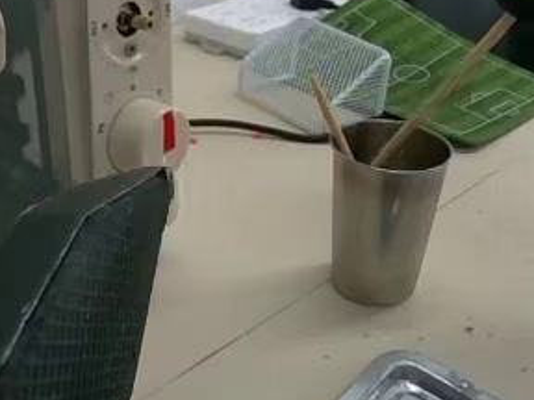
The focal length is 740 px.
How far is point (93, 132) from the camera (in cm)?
30.3
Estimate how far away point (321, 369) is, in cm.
33.8
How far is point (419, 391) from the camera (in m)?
0.328
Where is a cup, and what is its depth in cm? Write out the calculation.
Position in the image: (386, 208)
Edges: (351, 300), (392, 155)
Size in the image = √((392 - 351)² + (300 - 155)²) = 151 px
Real size ≈ 8.1 cm
Depth = focal length × real size / size in the image = 740 × 8.1 / 151 = 39.7 cm
